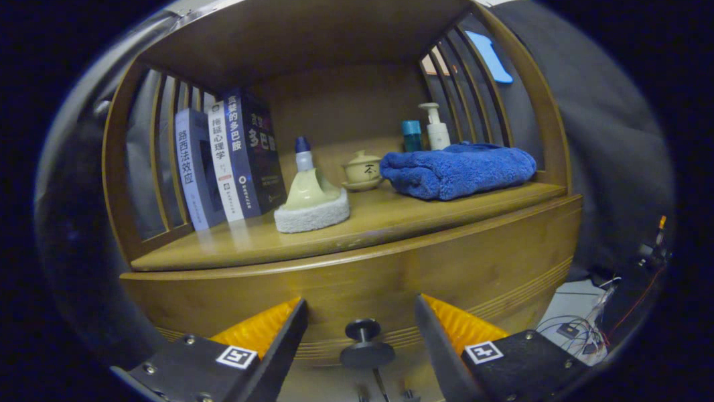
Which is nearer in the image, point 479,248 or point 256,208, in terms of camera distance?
point 479,248

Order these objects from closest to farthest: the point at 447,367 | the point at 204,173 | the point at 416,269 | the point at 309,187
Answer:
the point at 447,367, the point at 416,269, the point at 309,187, the point at 204,173

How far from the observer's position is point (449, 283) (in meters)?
0.146

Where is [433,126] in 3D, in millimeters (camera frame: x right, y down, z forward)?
(161, -185, 422)

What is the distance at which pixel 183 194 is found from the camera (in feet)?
0.923

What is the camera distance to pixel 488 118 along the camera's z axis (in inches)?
11.90

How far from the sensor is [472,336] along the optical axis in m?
0.076

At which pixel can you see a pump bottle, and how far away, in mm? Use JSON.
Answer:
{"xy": [436, 128], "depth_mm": 421}

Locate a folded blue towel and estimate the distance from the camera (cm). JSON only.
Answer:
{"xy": [460, 169], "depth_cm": 19.8}

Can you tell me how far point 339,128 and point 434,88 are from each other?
0.272 metres

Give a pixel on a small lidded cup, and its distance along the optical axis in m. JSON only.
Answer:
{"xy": [362, 169], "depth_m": 0.398}

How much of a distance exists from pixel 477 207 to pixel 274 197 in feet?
1.168

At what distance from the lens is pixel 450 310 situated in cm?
10.8

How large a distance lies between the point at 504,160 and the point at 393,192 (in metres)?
0.167

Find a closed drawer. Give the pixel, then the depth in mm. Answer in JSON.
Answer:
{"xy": [355, 284], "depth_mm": 140}

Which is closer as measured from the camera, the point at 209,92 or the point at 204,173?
the point at 204,173

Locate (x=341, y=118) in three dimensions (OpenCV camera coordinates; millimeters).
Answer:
(-36, -225, 487)

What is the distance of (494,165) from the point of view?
201mm

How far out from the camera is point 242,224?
0.913 feet

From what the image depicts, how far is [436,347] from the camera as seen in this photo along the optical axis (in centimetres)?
8.0

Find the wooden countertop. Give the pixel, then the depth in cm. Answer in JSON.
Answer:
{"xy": [396, 220], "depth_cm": 17.4}

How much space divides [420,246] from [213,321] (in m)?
0.192
